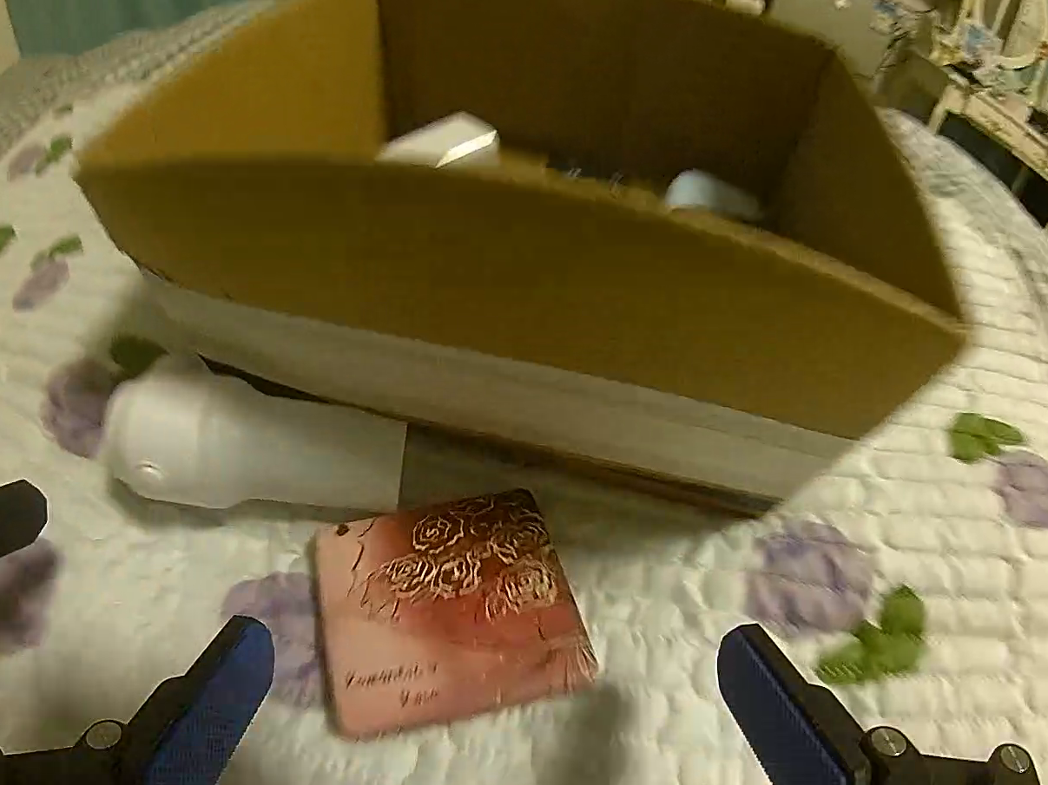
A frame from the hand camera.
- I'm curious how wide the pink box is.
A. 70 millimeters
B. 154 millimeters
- A
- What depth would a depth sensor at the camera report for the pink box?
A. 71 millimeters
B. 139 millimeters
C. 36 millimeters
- B
